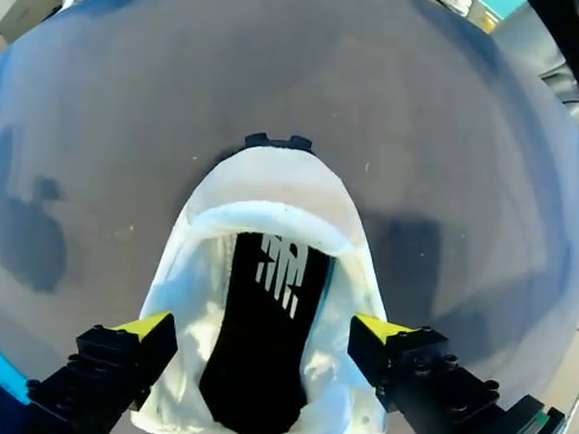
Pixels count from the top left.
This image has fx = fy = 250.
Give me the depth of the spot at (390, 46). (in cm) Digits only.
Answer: 17.5
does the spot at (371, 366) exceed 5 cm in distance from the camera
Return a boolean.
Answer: True
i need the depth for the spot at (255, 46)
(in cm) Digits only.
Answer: 17.0
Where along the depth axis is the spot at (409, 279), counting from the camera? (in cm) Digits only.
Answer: 18.4
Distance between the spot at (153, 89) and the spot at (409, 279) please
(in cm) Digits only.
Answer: 26.7
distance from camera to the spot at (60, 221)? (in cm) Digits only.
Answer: 16.7
